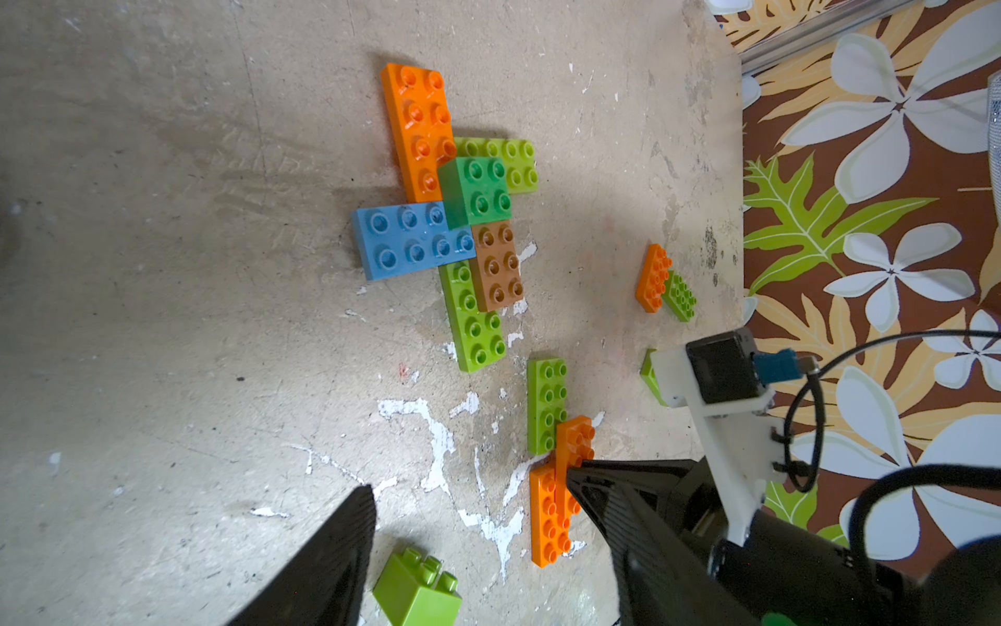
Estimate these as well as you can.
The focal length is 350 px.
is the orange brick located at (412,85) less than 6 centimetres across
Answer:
Yes
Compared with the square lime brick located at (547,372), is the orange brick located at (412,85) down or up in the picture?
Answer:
Up
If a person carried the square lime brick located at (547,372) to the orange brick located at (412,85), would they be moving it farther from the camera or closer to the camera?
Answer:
Closer
